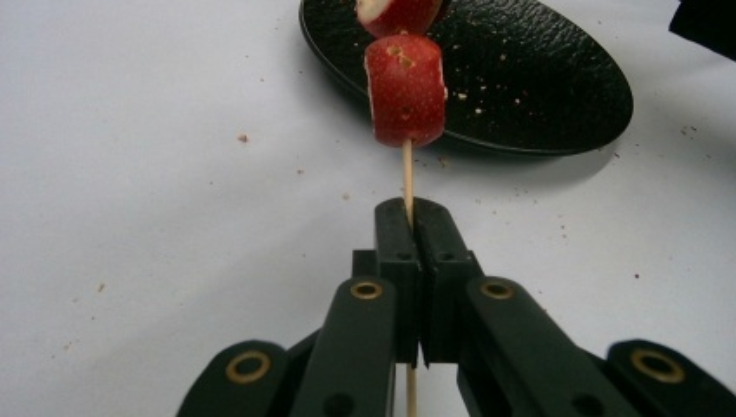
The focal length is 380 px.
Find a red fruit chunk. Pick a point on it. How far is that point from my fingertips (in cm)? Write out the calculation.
Where the fingertips would meet: pixel (400, 233), depth ≈ 11.4 cm
Red fruit chunk: pixel (407, 91), depth ≈ 8.4 cm
Forward = object depth - fingertip depth = 8.4 - 11.4 = -3.0 cm
Right of the fingertips ≈ -0.1 cm
Down from the fingertips ≈ -3.4 cm
Distance = √(forward² + right² + down²) = √((-3.0)² + (-0.1)² + (-3.4)²) = 4.5 cm
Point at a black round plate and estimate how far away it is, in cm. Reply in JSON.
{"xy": [540, 101], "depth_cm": 22.4}
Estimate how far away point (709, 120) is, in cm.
27.3
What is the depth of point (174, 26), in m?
0.220
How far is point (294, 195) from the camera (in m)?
0.160
